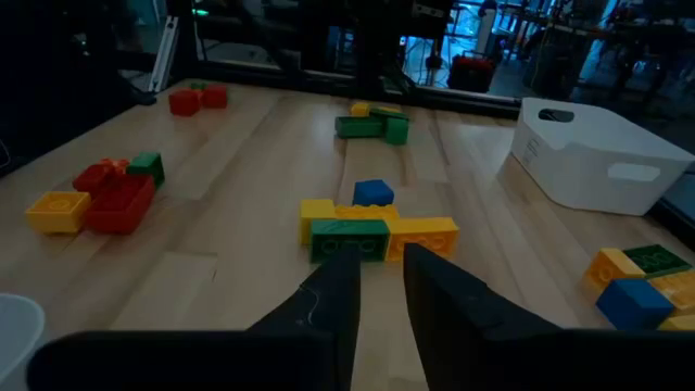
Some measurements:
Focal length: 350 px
the green block at (337, 234) L-R distance from jaws = 22 millimeters to the left
forward gripper travel left to the yellow block at (432, 232) = 175 millimeters
the blue block at (635, 307) left-right relation to gripper = right
TCP to the small blue cube at (373, 190) along tool axis = 233 millimeters
the yellow block at (432, 232) left-right offset from the gripper axis = 58 millimeters to the right
